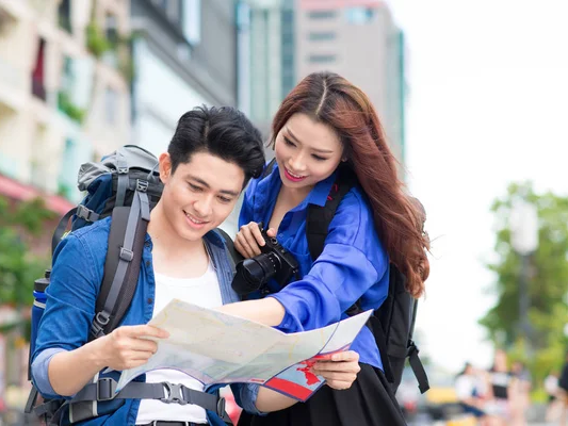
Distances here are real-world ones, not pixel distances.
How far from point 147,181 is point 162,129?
4812cm

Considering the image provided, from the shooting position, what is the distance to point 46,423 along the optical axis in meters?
3.59

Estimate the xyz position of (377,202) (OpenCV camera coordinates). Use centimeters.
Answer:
(33, -4, 384)

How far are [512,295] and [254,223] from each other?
51950mm

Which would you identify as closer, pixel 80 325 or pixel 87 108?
pixel 80 325

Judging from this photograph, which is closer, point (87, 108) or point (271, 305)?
point (271, 305)

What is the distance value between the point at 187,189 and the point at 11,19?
3136cm

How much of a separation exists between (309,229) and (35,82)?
107ft

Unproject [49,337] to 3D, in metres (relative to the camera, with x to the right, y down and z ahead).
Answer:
(-0.68, 0.36, 3.19)

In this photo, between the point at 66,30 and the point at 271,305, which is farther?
the point at 66,30

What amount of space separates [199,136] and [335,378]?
87 cm

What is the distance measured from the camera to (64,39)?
121ft

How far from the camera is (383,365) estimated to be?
3.94 metres

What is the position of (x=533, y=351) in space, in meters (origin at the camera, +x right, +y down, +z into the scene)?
(10.71, 5.97, 47.02)

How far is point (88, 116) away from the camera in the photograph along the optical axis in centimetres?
3997

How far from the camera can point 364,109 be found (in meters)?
3.88

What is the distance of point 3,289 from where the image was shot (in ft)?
62.8

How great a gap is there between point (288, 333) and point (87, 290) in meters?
0.62

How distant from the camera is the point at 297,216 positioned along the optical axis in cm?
393

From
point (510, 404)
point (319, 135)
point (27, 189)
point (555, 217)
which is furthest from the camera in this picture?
point (555, 217)

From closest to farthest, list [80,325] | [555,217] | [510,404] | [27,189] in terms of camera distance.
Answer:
[80,325]
[510,404]
[27,189]
[555,217]

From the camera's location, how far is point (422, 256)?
3908 millimetres

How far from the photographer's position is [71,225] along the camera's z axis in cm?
361
